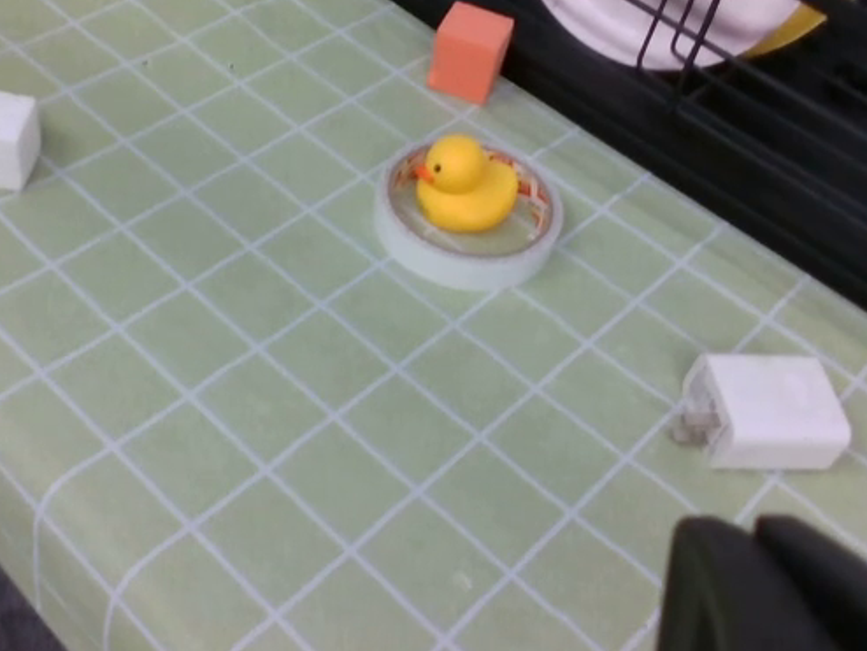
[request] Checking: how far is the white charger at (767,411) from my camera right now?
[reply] about 44.2 cm
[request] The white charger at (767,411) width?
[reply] about 4.8 cm
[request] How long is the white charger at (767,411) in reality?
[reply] about 6.8 cm
